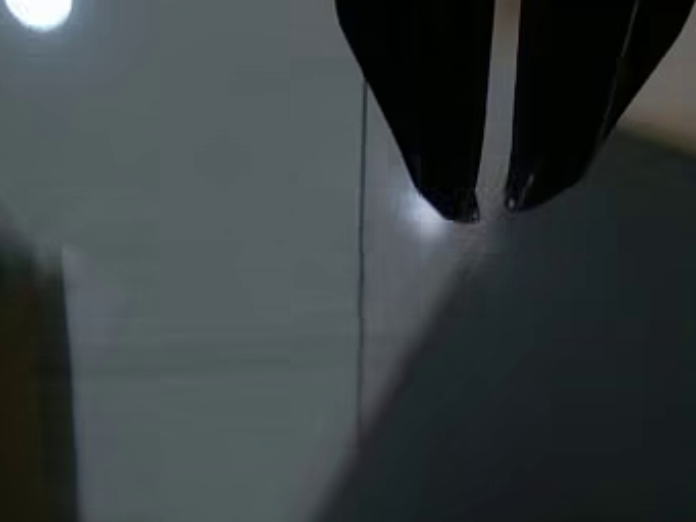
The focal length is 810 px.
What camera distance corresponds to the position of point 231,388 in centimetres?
83.3

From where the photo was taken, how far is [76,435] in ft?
2.737

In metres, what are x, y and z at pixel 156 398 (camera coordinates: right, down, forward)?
(-0.190, 0.138, 0.823)

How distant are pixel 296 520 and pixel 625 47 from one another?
2.779ft

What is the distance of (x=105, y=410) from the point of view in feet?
2.723

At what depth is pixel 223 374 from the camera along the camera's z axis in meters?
0.832

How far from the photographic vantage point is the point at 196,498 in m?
0.860

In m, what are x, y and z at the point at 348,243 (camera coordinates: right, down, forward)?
(0.001, -0.016, 0.803)

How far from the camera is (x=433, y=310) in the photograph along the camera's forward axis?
0.817 metres

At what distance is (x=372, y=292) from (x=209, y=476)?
260 mm

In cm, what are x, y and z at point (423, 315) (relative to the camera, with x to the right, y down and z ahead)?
(7.8, 5.6, 82.3)

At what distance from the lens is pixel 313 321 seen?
81.9 centimetres

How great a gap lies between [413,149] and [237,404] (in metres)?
0.780

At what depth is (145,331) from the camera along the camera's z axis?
812mm

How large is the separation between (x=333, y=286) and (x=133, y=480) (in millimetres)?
293

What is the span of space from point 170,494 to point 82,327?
201mm

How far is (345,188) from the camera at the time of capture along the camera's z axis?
787 mm
